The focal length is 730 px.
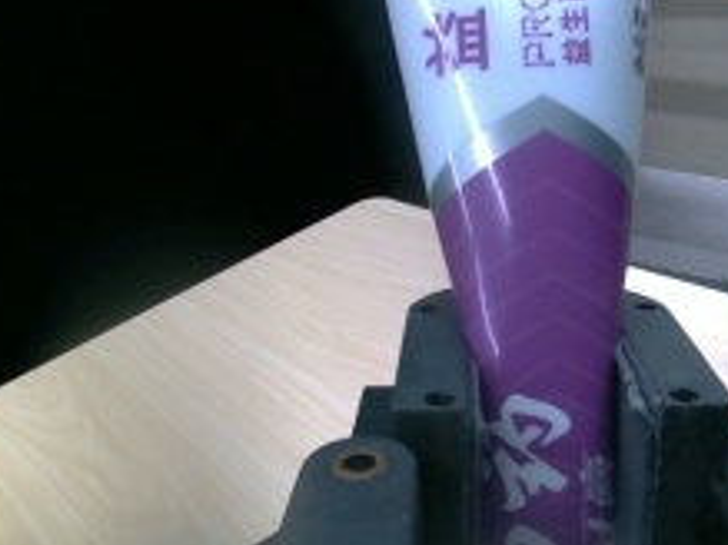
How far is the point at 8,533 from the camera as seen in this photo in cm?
43.8

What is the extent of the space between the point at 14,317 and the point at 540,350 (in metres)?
1.058

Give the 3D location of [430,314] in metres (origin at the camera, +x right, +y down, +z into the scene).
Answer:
(0.009, 0.006, 0.097)

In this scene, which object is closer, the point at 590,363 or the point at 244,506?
the point at 590,363

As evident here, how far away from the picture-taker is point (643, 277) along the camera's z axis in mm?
498

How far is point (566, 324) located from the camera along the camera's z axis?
0.080 meters

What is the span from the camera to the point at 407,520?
6.1 centimetres

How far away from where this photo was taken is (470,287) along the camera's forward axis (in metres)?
0.083

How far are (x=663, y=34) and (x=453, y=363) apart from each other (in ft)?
5.031

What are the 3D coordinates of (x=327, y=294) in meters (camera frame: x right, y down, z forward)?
(-0.027, 0.018, 0.592)

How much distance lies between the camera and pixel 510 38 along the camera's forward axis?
7.6 cm

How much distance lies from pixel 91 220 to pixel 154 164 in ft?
0.406

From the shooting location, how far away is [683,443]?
7.1 cm

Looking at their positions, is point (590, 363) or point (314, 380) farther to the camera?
point (314, 380)

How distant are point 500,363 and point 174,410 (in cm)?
45.2

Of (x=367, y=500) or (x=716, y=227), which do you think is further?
(x=716, y=227)

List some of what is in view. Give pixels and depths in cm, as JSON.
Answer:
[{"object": "toothpaste tube", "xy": [546, 307], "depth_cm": 8.0}]

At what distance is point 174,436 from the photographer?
0.477 meters
